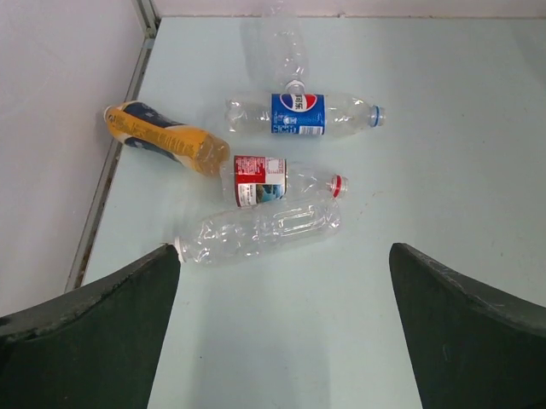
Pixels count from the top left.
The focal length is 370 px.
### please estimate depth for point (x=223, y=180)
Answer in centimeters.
47.0 cm, roughly.

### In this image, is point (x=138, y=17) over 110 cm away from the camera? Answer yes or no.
No.

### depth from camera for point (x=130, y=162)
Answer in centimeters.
Estimated at 54.1 cm.

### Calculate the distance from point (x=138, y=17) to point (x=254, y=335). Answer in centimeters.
It's about 62.4 cm.

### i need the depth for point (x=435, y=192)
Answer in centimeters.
Somewhere near 49.5 cm.

